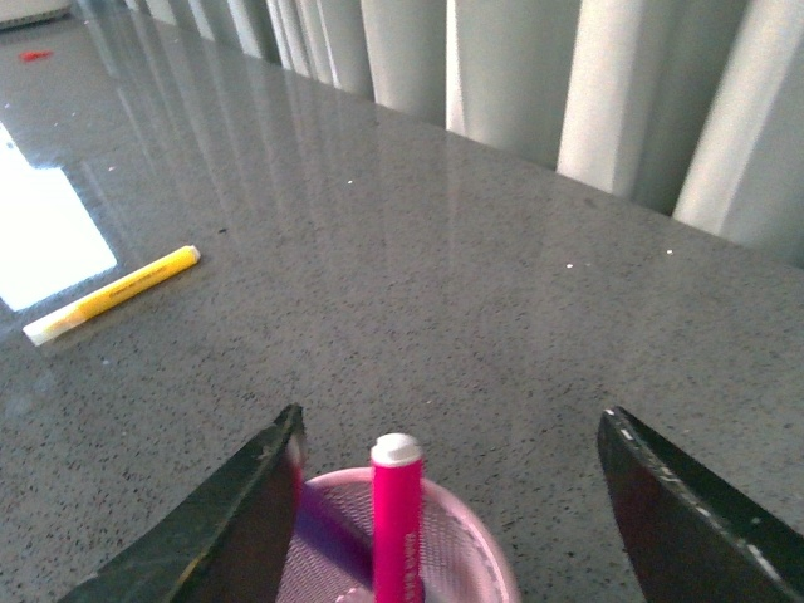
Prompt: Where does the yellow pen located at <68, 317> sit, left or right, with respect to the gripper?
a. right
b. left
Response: b.

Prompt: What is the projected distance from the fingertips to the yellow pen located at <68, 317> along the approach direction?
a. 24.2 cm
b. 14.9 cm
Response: a.

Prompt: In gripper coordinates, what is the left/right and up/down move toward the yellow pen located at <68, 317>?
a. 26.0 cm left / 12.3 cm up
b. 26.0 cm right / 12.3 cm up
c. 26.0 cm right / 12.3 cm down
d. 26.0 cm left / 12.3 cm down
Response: d.

